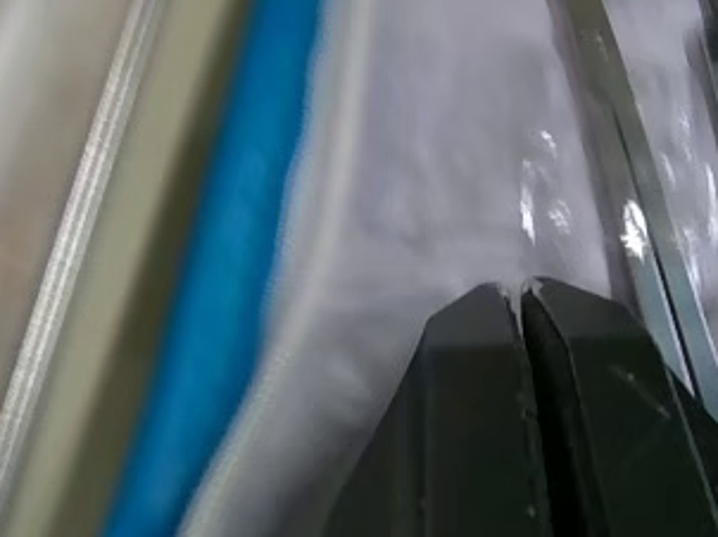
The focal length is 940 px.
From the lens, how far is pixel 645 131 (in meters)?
0.129

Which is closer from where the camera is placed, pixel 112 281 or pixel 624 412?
pixel 624 412

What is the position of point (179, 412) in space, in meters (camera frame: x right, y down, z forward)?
(-0.020, 0.016, 0.106)

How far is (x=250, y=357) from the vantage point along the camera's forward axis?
110 millimetres

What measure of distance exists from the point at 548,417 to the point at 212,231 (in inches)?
2.30

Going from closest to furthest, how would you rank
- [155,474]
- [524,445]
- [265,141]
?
[524,445] → [155,474] → [265,141]

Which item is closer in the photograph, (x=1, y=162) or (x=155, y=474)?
(x=155, y=474)

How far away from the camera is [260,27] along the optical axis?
13.8cm

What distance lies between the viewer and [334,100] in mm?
131

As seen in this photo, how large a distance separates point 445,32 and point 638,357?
3.14 inches

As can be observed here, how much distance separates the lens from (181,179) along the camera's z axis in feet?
0.430

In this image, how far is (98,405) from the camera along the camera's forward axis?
0.115m

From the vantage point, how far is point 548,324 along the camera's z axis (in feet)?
0.278

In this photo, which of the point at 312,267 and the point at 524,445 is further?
the point at 312,267

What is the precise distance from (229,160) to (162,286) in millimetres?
19

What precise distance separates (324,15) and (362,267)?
0.148 feet

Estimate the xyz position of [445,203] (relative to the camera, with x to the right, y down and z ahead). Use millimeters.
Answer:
(12, -9, 122)

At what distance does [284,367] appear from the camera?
0.349ft

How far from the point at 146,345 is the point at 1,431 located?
0.062 feet

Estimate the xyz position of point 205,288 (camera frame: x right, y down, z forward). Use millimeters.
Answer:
(-18, 2, 115)

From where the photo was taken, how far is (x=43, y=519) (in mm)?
108

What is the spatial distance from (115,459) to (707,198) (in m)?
0.083

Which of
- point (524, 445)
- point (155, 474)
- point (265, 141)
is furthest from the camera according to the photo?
point (265, 141)
